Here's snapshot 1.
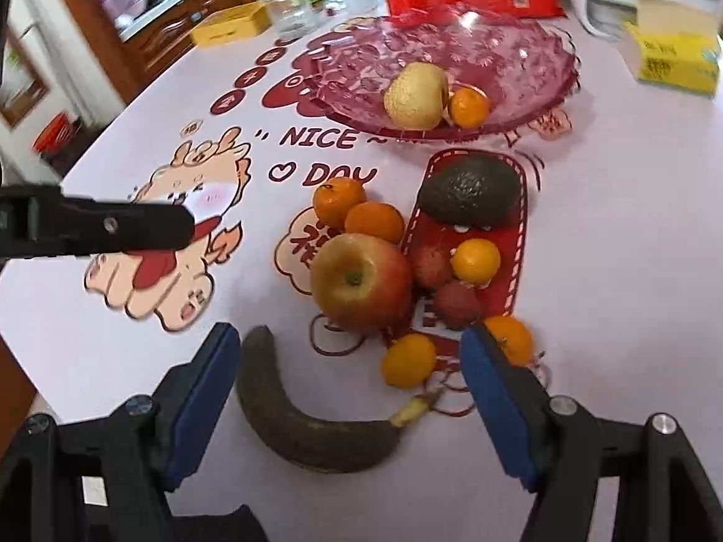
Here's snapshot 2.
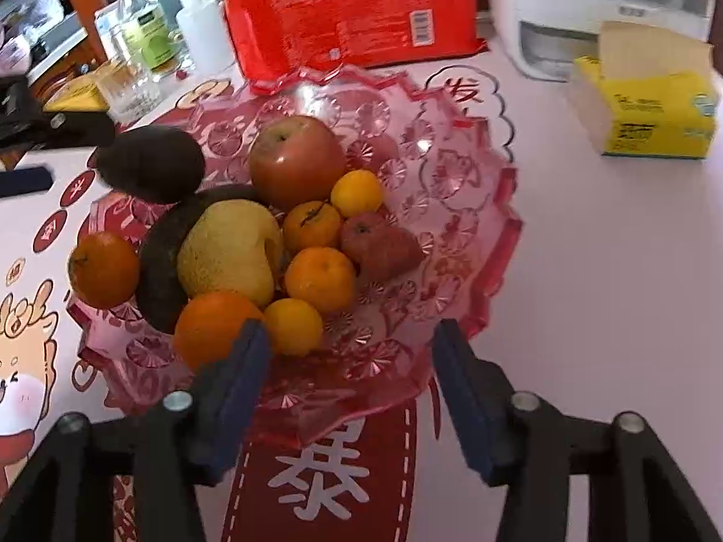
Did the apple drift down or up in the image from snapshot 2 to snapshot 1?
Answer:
down
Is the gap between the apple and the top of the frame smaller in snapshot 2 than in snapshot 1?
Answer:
yes
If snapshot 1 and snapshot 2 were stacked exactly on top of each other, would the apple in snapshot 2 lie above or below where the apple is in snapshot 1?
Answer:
above
